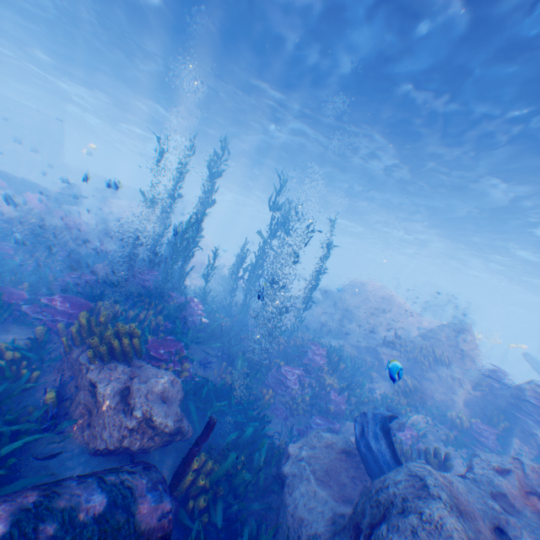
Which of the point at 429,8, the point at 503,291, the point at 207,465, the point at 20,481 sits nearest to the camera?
the point at 20,481

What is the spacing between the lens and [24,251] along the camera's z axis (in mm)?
12477

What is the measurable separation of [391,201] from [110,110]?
96.0 feet

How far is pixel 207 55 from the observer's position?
13.6 meters

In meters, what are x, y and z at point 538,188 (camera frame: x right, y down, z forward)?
(14.18, -4.30, 14.25)

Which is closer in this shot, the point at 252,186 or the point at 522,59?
the point at 522,59

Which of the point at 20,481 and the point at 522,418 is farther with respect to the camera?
the point at 522,418

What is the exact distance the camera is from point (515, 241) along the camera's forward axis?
22391mm

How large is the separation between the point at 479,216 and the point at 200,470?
23979 mm

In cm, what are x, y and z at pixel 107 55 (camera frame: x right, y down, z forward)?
(-1038, -1372, 1725)

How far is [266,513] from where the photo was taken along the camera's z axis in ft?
18.1

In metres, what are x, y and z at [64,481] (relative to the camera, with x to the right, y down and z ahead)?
(-2.38, 2.45, 3.13)

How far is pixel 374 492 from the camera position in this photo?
4.25m

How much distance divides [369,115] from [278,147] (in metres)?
9.28

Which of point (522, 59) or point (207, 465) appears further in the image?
point (522, 59)

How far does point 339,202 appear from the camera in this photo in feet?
97.4

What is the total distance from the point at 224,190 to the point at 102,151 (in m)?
30.0

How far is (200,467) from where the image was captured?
526cm

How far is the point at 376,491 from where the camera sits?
13.8ft

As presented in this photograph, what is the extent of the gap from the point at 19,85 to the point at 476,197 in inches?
1880

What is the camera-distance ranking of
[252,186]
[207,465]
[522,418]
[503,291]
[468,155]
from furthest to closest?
[503,291]
[252,186]
[468,155]
[522,418]
[207,465]

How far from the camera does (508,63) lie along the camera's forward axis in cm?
856

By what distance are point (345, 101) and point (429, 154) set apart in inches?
224
